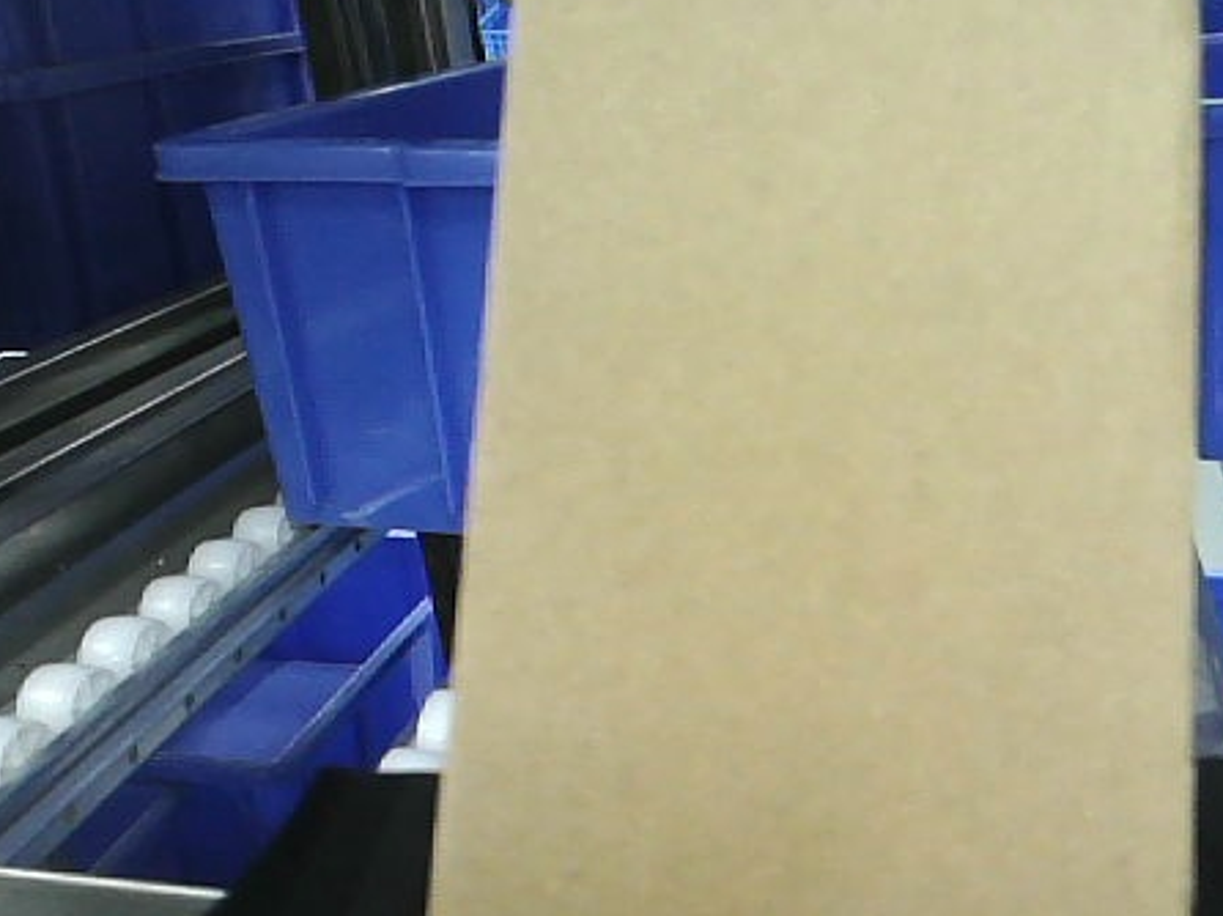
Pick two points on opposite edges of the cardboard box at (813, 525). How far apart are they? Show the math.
True size ≈ 4.4 cm
Opposite edges: (470, 522), (1192, 530)
Size in the image = sqrt((1192 - 470)^2 + (530 - 522)^2) = 722 px
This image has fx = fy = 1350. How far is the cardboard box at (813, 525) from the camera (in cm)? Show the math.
Distance = focal length * true size / size in the image = 1350 * 4.4 / 722 = 8.2 cm
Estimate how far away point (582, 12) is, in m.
0.09
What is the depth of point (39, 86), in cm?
77.5
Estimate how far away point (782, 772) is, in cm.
8.3
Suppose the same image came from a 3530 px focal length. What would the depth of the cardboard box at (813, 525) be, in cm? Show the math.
Distance = focal length * true size / size in the image = 3530 * 4.4 / 722 = 21.5 cm
